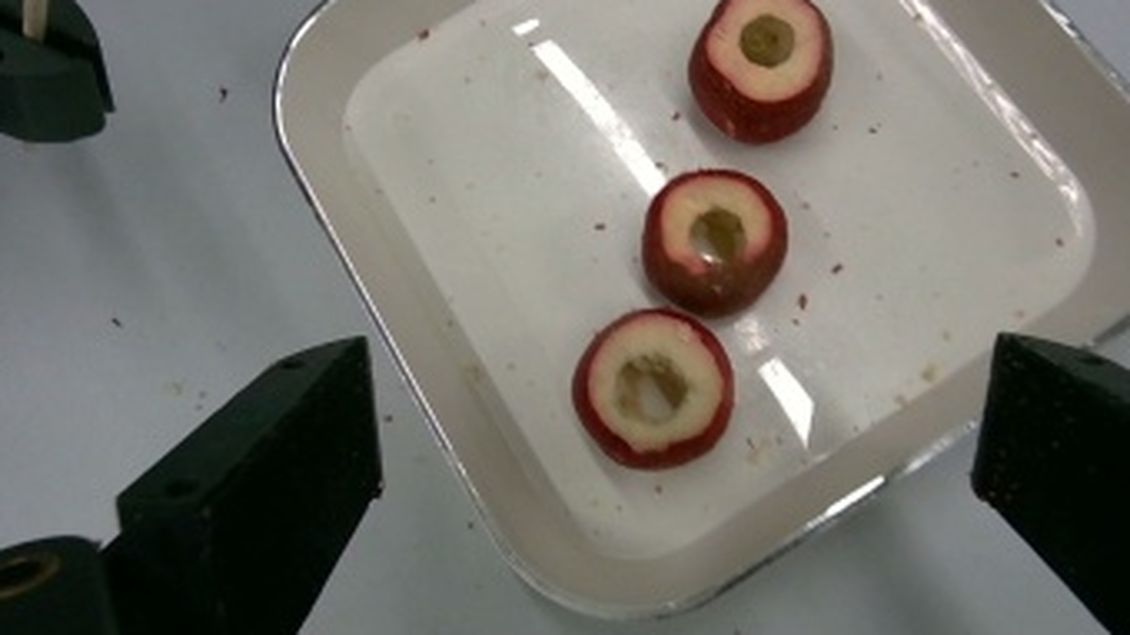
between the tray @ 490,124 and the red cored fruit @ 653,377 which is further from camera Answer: the tray
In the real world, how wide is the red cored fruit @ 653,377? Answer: 3.0 cm
